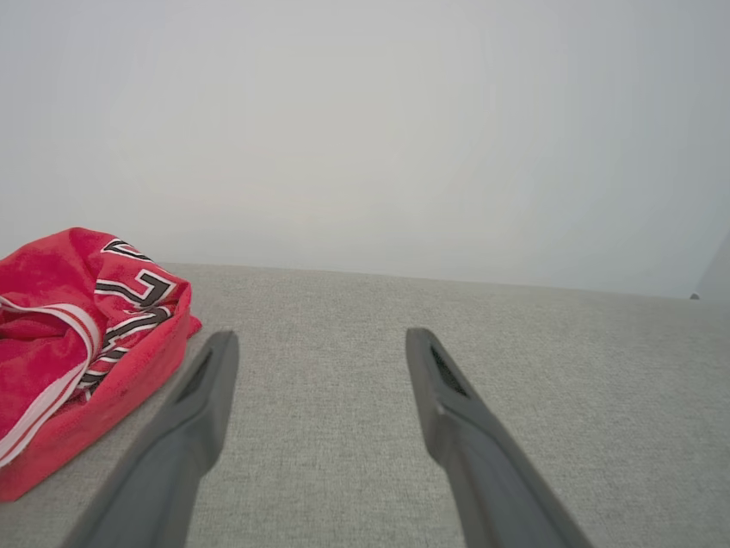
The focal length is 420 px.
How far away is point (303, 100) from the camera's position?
1.601 feet

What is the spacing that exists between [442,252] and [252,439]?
1.392 ft

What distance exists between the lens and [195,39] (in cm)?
44.0

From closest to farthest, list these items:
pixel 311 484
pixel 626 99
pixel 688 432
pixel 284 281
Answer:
pixel 311 484, pixel 688 432, pixel 284 281, pixel 626 99

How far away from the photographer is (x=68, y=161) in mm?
483

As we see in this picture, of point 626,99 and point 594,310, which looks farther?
point 626,99

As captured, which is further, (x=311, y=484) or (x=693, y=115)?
(x=693, y=115)

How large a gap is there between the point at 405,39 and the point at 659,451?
0.446 metres

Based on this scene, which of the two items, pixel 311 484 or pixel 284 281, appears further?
pixel 284 281

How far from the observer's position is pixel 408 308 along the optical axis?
38.4 centimetres

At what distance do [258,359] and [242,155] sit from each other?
301mm

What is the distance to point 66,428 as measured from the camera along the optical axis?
206 mm

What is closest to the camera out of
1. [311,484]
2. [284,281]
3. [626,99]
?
[311,484]

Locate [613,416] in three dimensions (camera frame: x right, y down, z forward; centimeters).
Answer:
(16.5, 9.6, 29.5)

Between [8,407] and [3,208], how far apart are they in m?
0.438

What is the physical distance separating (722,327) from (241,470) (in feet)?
1.479

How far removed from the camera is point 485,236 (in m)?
0.607

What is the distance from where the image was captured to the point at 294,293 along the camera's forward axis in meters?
0.392

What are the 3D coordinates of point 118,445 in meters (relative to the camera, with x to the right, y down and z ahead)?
(-0.143, 0.100, 0.232)

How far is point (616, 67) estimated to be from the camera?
0.529 m

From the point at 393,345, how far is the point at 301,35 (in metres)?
0.351

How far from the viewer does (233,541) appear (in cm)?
19.6

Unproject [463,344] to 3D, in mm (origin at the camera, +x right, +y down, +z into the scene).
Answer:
(77, 56, 346)
